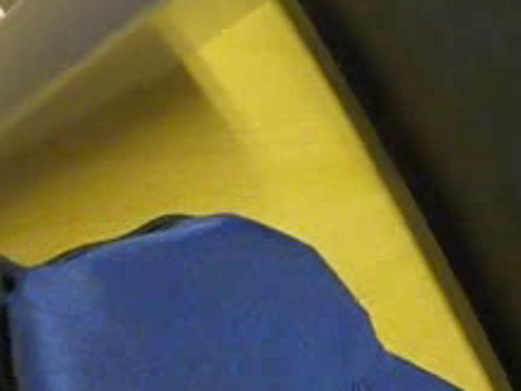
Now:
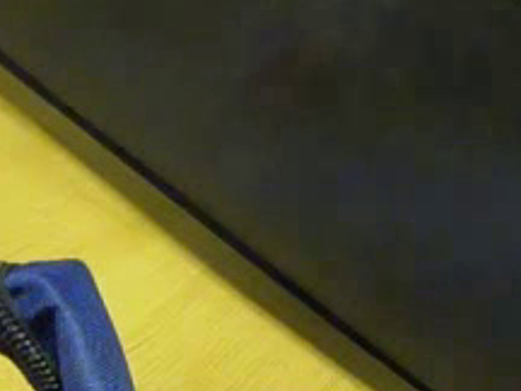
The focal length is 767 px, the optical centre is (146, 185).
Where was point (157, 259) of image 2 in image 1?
[380, 211]
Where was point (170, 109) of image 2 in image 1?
[475, 69]
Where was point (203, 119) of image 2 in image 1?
[506, 93]
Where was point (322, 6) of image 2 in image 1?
out of view
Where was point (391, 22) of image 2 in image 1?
out of view
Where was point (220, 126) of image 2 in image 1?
[519, 107]
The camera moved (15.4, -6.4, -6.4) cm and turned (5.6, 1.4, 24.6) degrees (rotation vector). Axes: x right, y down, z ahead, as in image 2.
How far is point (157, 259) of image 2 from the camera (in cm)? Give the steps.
In image 1: (380, 211)
Lens distortion: too large to triangulate
Depth ≈ 60.1 cm
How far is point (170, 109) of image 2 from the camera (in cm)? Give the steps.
In image 1: (475, 69)
Lens distortion: too large to triangulate
Depth ≈ 58.3 cm
